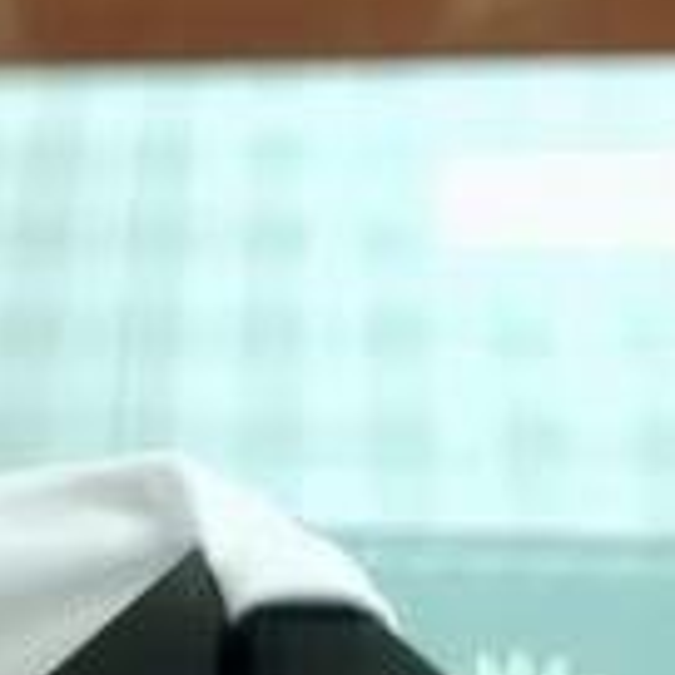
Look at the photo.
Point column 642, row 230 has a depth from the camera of 78.1 centimetres.
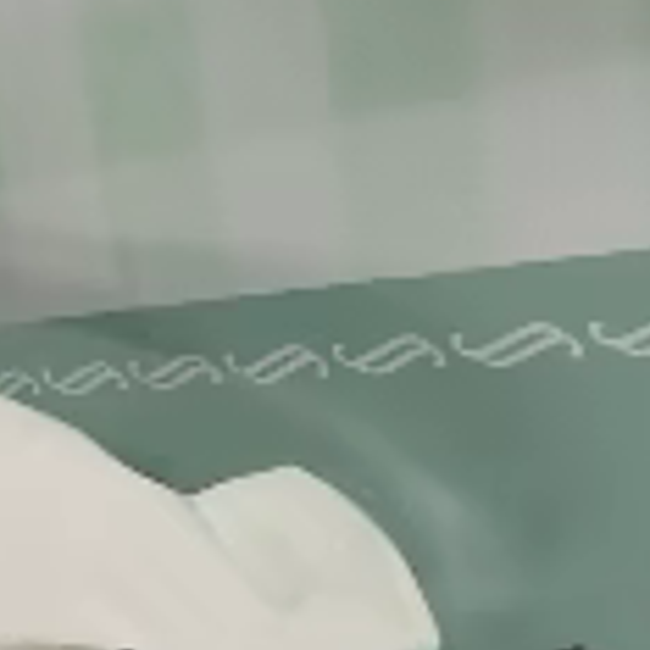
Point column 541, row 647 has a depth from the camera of 30.2 centimetres.
